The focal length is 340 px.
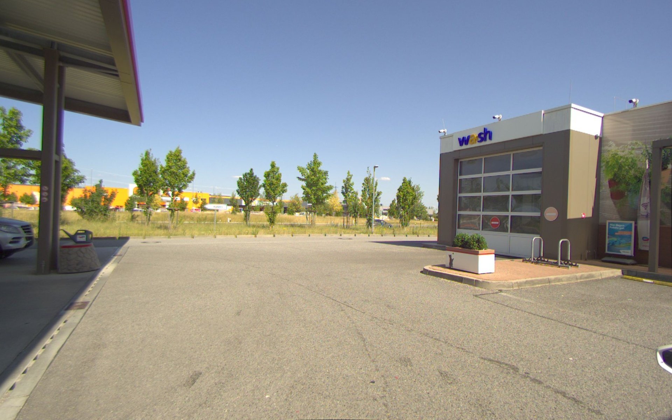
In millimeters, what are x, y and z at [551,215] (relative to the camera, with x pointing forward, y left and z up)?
(10339, -6388, -85)

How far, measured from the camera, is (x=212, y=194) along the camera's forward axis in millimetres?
65371

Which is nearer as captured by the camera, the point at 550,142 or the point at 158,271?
the point at 158,271

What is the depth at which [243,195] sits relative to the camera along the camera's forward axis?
32.3 metres

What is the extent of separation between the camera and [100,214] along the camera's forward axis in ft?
90.3

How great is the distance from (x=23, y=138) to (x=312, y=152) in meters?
19.2

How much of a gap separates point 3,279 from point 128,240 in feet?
27.4

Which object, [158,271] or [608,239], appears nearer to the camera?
[158,271]

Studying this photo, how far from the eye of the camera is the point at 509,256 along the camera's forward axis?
439 inches

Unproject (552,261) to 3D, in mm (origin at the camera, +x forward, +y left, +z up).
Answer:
(8773, -5433, -1200)

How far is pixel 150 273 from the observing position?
7544 millimetres

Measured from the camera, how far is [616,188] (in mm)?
10373

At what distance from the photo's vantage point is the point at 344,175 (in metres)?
34.7

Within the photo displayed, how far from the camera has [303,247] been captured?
1306 centimetres

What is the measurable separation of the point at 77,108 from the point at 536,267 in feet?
50.1

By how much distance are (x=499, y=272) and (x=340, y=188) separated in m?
28.2

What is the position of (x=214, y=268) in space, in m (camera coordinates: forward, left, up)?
(8.13, 2.92, -1.27)

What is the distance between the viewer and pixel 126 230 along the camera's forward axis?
19.7 meters

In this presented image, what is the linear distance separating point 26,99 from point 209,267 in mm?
9511

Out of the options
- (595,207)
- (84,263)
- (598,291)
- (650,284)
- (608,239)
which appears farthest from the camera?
(595,207)

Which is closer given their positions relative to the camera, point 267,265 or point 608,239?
point 267,265

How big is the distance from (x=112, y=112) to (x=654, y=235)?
17.8 meters

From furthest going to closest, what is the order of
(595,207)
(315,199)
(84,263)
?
(315,199)
(595,207)
(84,263)
